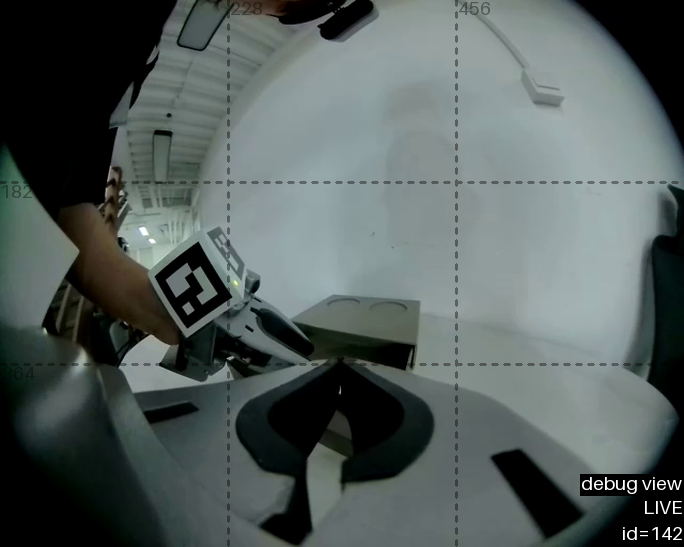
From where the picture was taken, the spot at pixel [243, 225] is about 860 millimetres away.
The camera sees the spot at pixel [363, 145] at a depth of 378 millimetres.
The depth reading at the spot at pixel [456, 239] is 308 millimetres.
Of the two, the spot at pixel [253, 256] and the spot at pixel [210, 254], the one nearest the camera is the spot at pixel [210, 254].
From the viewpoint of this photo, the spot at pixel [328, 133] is 430 millimetres away.
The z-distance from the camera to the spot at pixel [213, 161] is 1222 millimetres.
